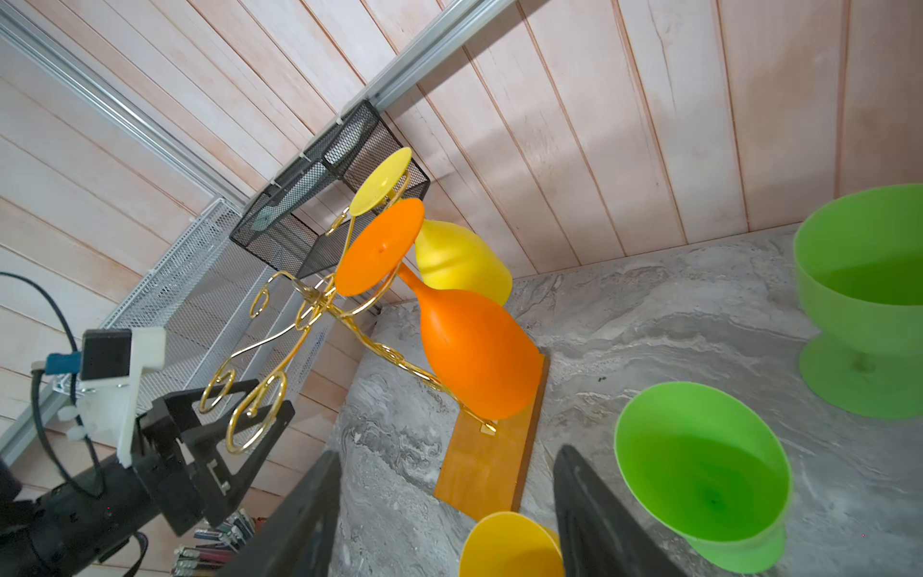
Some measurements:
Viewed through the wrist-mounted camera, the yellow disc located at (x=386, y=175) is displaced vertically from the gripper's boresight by 4.0 centimeters up.
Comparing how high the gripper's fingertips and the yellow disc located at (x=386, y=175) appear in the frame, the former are lower.
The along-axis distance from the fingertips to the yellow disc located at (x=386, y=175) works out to 24.1 centimeters.
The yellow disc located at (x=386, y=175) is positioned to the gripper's left.
